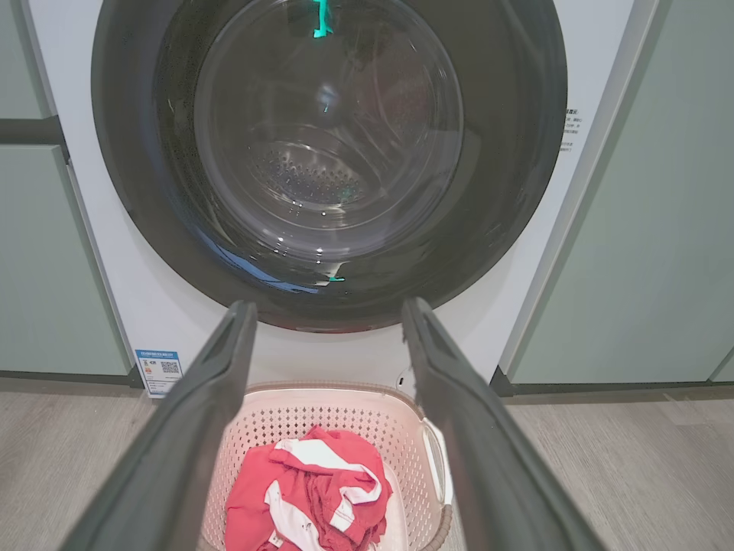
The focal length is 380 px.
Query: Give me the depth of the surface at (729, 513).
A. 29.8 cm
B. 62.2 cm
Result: B
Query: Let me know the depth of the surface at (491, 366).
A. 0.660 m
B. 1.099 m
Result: A
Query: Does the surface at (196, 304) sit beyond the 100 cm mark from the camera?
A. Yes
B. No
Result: B
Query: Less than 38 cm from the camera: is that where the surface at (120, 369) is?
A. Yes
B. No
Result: B
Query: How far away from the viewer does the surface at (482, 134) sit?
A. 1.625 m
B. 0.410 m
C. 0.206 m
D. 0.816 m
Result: B
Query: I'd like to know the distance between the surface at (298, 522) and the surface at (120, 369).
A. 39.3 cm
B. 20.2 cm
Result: A
